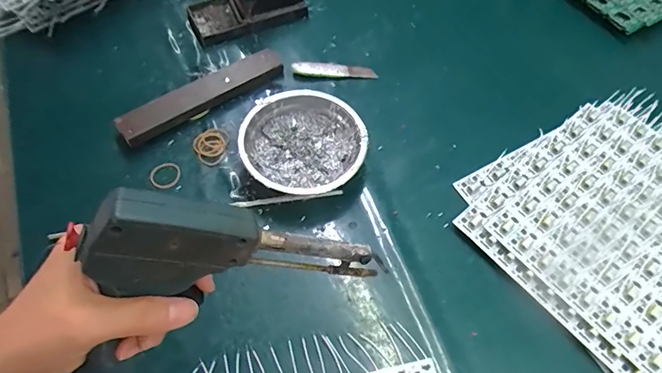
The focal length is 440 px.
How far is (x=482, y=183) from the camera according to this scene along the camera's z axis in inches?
18.26

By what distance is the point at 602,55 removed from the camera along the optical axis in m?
0.579

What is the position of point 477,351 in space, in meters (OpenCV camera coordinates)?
(0.128, 0.145, 0.383)

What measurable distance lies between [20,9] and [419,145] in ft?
1.491

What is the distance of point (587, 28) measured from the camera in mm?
601

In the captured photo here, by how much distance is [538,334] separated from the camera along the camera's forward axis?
15.33 inches

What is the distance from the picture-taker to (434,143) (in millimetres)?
502

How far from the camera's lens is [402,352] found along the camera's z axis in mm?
383

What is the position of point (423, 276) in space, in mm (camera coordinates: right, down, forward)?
(89, 87, 418)

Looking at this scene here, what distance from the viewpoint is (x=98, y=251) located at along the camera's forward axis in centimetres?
22.4

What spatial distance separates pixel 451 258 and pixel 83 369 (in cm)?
33.3

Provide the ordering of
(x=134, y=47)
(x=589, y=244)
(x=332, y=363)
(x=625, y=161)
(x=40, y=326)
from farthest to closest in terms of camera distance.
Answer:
(x=134, y=47), (x=625, y=161), (x=589, y=244), (x=332, y=363), (x=40, y=326)

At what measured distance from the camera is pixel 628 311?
1.256ft

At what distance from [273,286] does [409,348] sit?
13.2cm

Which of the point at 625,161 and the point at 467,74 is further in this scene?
the point at 467,74

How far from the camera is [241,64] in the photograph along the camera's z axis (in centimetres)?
52.9

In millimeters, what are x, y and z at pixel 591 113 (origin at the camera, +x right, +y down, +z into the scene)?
(300, -84, 502)

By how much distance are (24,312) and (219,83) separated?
1.076ft

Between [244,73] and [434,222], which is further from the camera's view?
[244,73]

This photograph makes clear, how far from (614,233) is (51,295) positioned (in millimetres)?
461

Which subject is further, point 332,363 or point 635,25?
point 635,25

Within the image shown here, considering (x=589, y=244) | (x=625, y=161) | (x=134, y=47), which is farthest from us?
(x=134, y=47)

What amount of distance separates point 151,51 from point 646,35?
64.8cm
